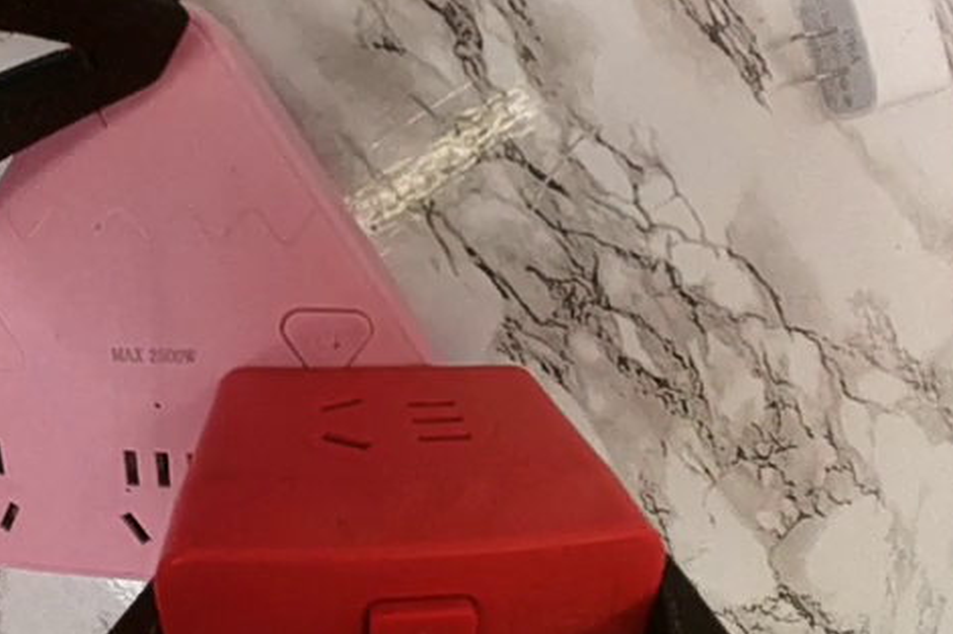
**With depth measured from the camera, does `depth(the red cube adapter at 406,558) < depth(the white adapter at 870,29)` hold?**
yes

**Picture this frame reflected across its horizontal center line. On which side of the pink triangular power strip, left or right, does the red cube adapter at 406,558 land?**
right

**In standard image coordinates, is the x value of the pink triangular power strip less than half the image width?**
yes

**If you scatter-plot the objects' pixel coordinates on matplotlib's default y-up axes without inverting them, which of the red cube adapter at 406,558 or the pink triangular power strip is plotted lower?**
the pink triangular power strip

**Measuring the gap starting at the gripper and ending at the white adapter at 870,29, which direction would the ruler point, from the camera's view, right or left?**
right

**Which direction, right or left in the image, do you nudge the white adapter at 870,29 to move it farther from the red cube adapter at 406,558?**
right

